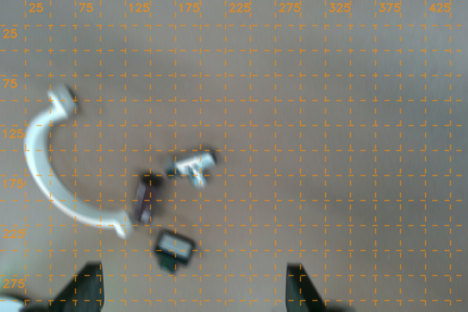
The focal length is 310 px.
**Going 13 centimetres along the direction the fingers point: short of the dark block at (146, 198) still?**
yes

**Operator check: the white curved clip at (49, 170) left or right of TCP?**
left

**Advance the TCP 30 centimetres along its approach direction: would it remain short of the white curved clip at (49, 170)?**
no

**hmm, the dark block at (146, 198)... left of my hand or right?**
left

